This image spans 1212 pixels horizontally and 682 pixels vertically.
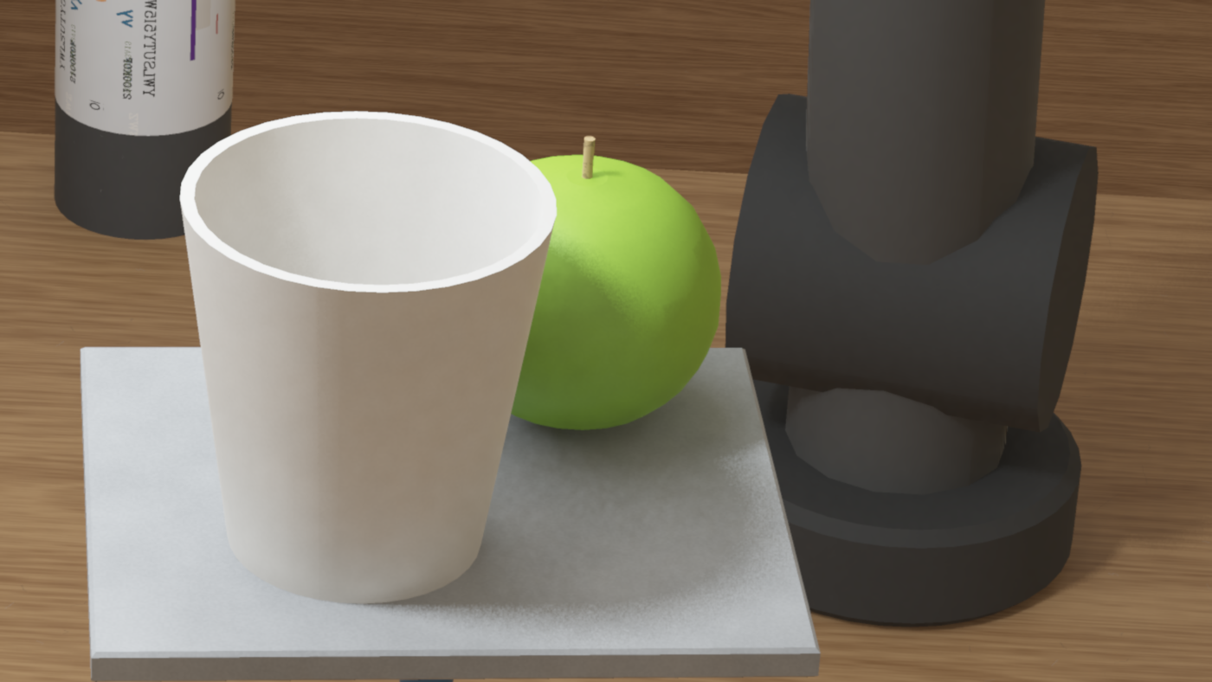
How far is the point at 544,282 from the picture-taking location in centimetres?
123.6

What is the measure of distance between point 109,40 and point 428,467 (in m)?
0.61

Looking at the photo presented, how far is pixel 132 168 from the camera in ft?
5.86

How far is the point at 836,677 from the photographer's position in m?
1.59

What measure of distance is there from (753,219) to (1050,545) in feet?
0.47

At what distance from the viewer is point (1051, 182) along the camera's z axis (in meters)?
1.58

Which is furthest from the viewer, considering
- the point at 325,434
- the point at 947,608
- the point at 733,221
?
the point at 733,221

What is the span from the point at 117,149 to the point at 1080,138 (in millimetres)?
1513

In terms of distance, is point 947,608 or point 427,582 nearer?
point 427,582

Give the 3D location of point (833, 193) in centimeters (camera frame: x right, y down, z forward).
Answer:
(6.7, -4.4, 157.1)

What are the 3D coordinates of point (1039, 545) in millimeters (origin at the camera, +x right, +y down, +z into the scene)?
(132, 63, 1624)

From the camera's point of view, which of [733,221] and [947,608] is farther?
[733,221]

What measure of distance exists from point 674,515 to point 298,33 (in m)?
2.07

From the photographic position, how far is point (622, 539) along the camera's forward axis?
1.23 m

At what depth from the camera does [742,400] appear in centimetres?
129.1

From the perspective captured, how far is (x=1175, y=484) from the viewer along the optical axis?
1.70 m

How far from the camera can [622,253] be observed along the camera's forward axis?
1.24m

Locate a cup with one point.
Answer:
(357,372)
